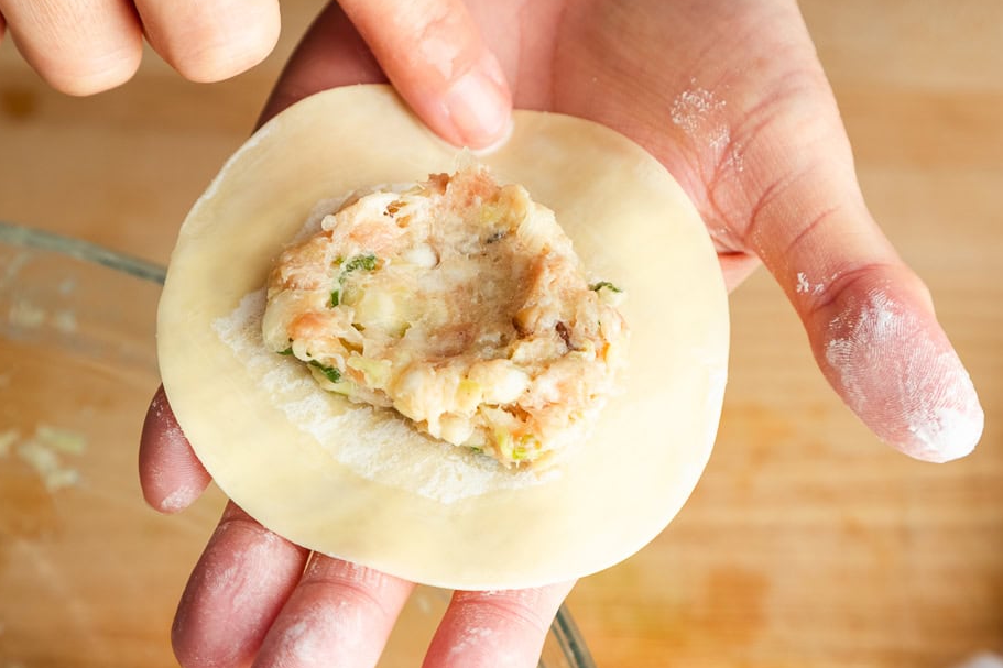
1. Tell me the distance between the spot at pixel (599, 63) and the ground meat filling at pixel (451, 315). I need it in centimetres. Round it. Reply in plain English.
The straight-line distance between the spot at pixel (599, 63) and the ground meat filling at pixel (451, 315) is 7 centimetres.
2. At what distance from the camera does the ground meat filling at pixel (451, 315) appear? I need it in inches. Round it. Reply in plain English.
Seen from the camera, the ground meat filling at pixel (451, 315) lies at a depth of 11 inches.
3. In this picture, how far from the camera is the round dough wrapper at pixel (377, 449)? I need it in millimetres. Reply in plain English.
In camera coordinates, the round dough wrapper at pixel (377, 449) has a depth of 282 millimetres.
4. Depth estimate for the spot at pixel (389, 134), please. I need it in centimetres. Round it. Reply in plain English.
The estimated depth of the spot at pixel (389, 134) from the camera is 31 centimetres.
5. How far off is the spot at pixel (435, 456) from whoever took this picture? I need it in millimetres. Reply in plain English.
The range from the camera to the spot at pixel (435, 456) is 281 millimetres.
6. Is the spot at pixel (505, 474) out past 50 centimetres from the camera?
no
